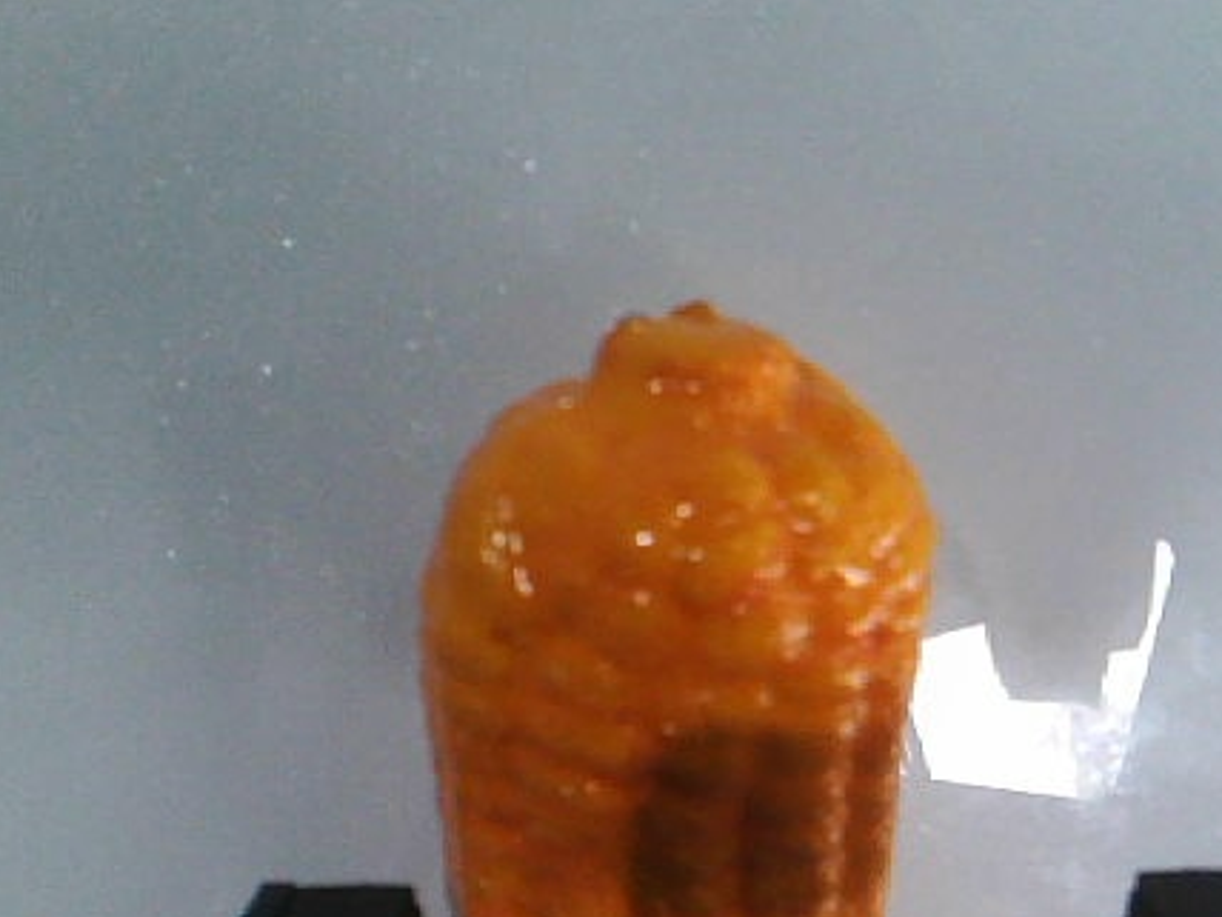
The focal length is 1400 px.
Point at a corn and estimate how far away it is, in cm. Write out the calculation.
Position in the image: (675, 581)
Endpoints: (443, 814), (892, 814)
Apparent span = 892 − 443 = 449 px
Physical span ≈ 3.8 cm
Distance from the camera = focal length × physical span / apparent span = 1400 × 3.8 / 449 = 11.8 cm
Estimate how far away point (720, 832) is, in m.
0.114
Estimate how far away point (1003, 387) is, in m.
0.147
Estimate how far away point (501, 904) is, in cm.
11.9
